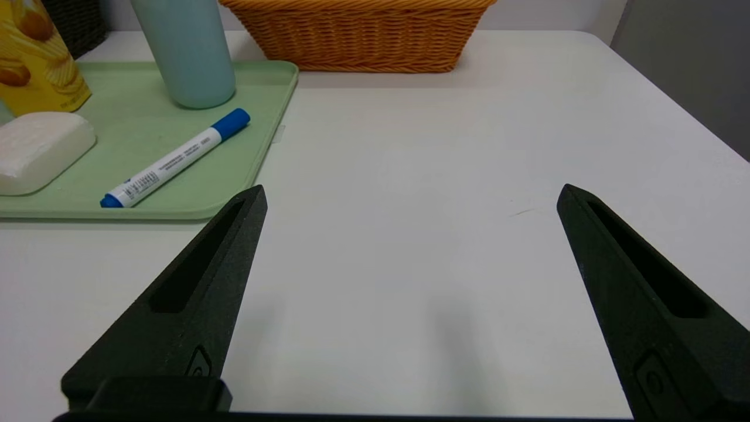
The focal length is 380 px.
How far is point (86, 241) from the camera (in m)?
0.248
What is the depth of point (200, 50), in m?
0.340
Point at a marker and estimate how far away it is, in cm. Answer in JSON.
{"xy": [176, 158], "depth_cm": 29.1}
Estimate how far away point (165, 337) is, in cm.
6.7
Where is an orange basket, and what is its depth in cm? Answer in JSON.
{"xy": [357, 38], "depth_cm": 41.2}
